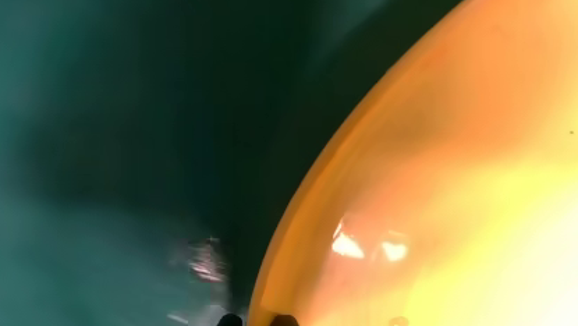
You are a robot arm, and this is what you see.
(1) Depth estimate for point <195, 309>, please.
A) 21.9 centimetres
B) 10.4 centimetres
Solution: B
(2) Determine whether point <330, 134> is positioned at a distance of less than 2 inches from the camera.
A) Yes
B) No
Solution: B
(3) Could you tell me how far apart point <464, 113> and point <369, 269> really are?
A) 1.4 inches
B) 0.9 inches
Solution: A
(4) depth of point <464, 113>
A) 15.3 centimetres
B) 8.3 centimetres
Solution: B
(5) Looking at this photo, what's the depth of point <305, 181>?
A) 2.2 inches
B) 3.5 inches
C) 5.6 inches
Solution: B
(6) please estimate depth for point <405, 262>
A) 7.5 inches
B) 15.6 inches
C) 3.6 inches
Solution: C
